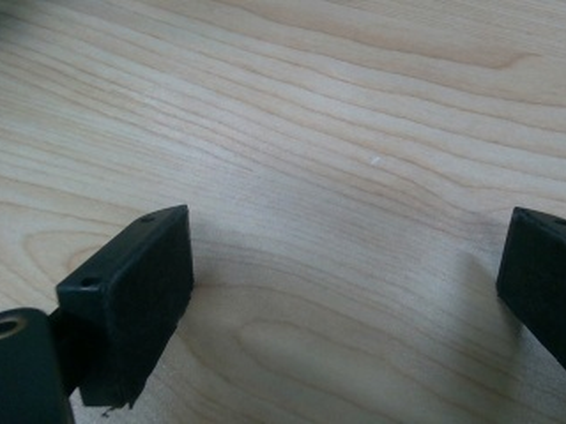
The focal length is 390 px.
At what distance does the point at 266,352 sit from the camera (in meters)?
0.095

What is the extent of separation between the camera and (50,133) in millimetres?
131

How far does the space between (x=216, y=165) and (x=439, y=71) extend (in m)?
0.087

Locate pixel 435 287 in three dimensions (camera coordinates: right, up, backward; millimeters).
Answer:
(41, -20, -99)

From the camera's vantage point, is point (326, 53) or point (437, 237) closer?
point (437, 237)

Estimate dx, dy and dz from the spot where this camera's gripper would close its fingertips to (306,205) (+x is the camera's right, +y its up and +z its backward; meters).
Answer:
(-0.009, 0.008, -0.001)

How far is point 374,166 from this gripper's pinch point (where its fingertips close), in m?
0.025

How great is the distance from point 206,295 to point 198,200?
0.096 ft

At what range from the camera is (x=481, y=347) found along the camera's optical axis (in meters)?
0.092

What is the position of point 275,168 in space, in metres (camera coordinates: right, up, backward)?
(-0.002, 0.013, -0.120)

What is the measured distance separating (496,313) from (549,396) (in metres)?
0.021

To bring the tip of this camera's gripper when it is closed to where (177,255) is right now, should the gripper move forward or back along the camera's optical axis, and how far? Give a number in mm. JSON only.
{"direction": "back", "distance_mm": 27}

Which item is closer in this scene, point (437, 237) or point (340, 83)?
point (437, 237)

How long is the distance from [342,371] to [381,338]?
0.042 feet

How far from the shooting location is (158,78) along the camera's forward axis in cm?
14.1

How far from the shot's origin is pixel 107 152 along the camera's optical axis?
12.6 cm

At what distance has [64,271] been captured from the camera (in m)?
0.107

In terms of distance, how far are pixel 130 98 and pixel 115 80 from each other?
11 millimetres

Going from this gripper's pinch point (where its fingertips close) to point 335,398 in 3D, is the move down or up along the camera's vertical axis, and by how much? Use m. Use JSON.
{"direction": "down", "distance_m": 0.037}

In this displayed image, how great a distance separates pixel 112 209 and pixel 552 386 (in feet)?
0.409

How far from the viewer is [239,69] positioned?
14.1 centimetres

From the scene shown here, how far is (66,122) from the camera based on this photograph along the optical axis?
0.436 feet

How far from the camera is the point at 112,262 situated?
2.64 inches

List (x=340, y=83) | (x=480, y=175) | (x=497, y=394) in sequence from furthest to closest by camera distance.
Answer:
(x=340, y=83) > (x=480, y=175) > (x=497, y=394)

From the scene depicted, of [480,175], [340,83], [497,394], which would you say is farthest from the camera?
[340,83]

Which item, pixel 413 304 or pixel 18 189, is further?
pixel 18 189

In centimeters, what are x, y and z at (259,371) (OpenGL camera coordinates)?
(-0.6, -3.8, -9.3)
